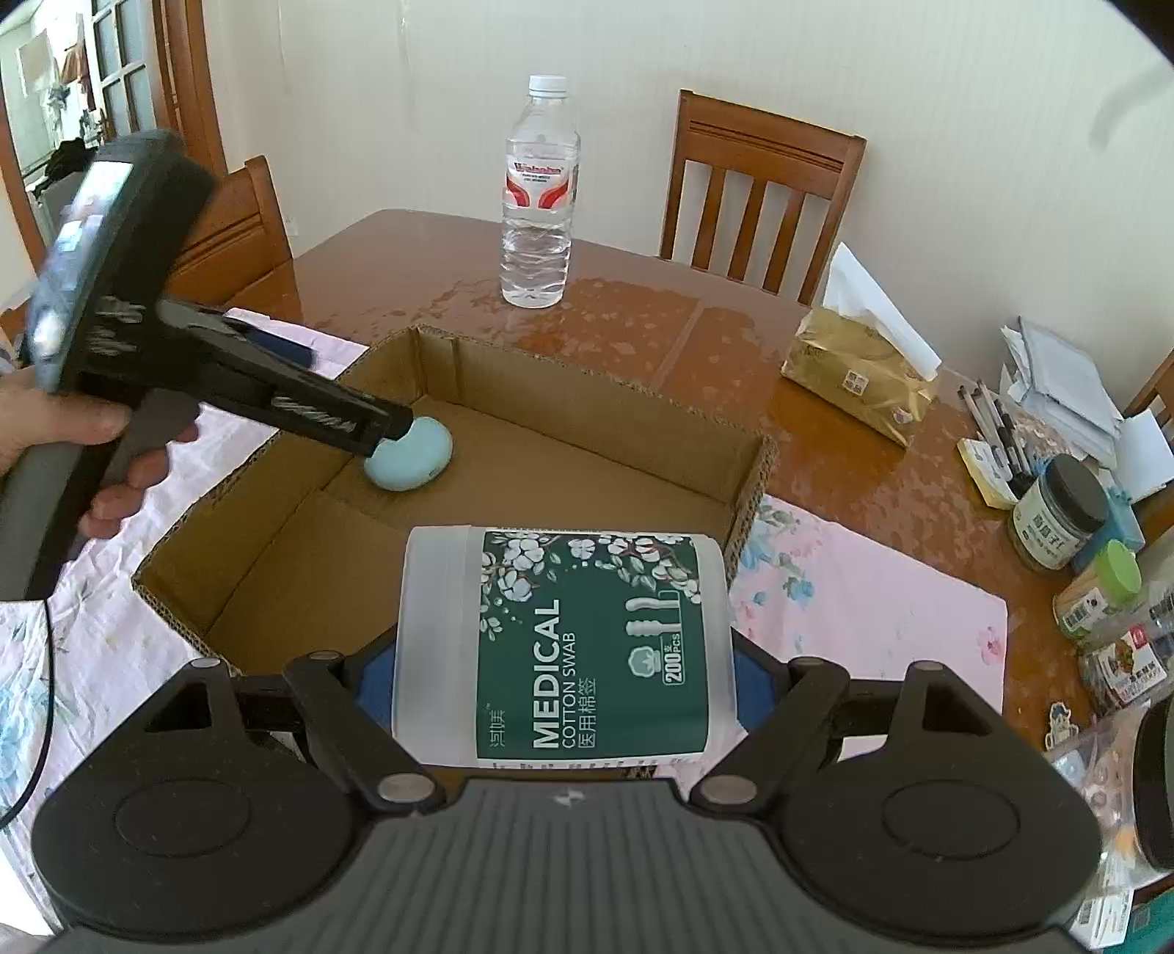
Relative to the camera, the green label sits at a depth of 0.116 m.
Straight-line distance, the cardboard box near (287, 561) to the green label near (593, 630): 0.245 m.
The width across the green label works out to 0.049 m.
